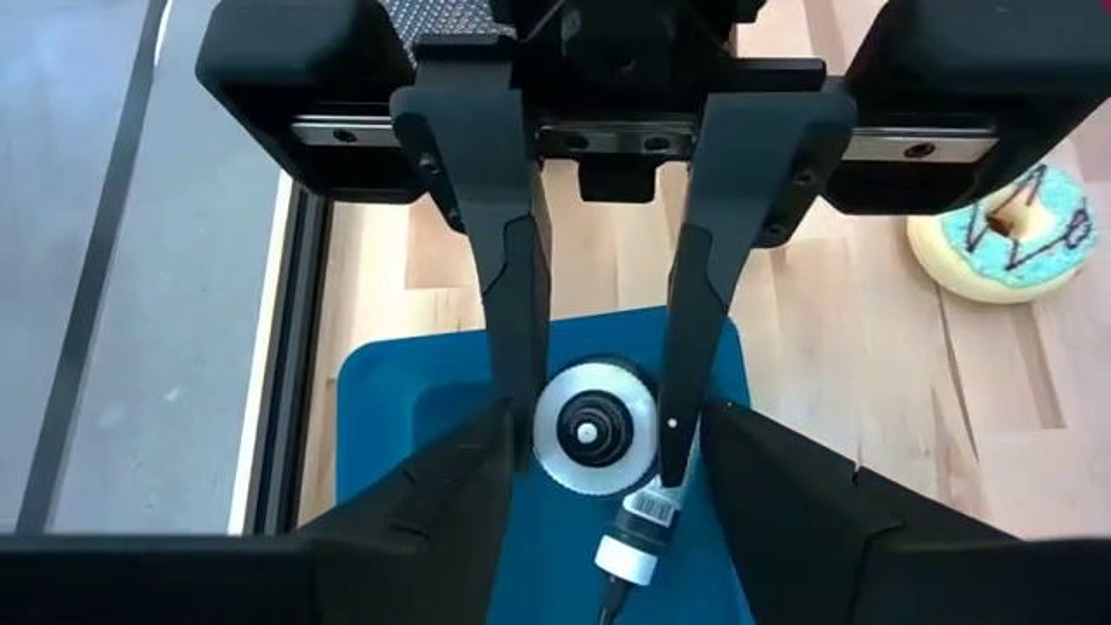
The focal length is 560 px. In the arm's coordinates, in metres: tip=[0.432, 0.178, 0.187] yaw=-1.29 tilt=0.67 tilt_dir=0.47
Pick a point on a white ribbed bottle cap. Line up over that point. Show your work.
White ribbed bottle cap: pixel (587, 431)
Where the gripper would land: (613, 418)
Offset right in the image ≈ -0.005 m
Offset up in the image ≈ -0.003 m
Image right, in the arm's axes = (cos(yaw), sin(yaw)) = (cos(-1.29), sin(-1.29)) = (0.277, -0.961)
Image up, in the arm's axes = (-sin(yaw), cos(yaw)) = (0.961, 0.277)
Move = offset right * image right + offset up * image up = -0.005 * (0.277, -0.961) + (-0.003) * (0.961, 0.277) = (-0.004, 0.004) m
Goal = tip + move = (0.432, 0.178) + (-0.004, 0.004) = (0.428, 0.182) m
Length of the move = sqrt((-0.004)^2 + 0.004^2) = 0.006 m
Lined up before moving (within 0.02 m)? 0.006 < 0.02, so yes
